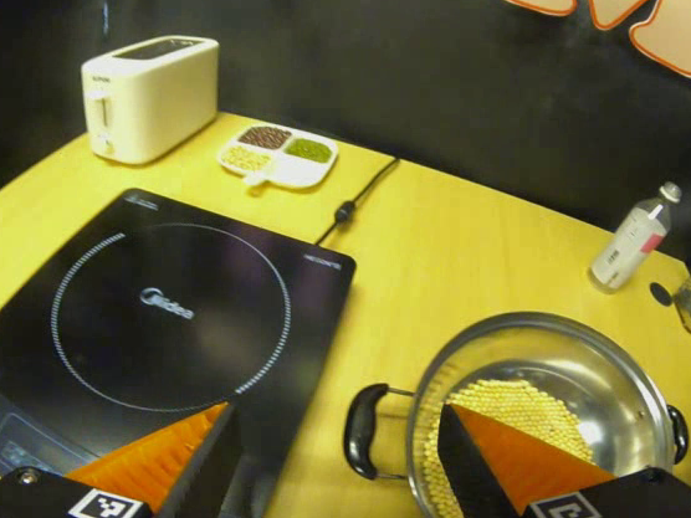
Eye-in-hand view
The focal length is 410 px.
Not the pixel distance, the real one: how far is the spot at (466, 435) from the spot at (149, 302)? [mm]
260 millimetres
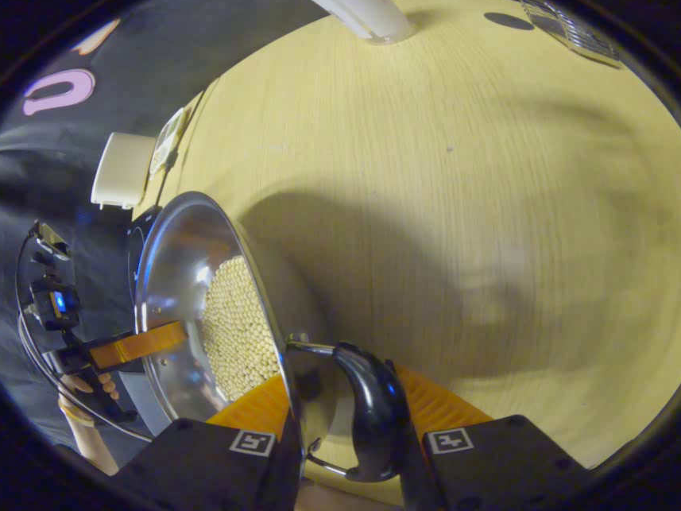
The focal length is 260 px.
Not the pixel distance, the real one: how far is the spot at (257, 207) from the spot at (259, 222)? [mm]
18 millimetres
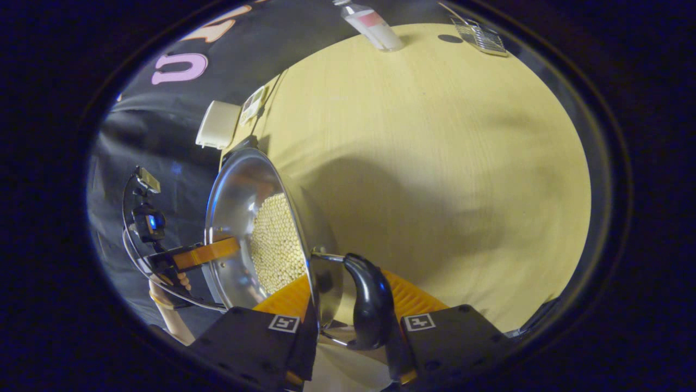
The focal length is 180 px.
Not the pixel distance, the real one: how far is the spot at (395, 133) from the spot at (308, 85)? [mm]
296 millimetres
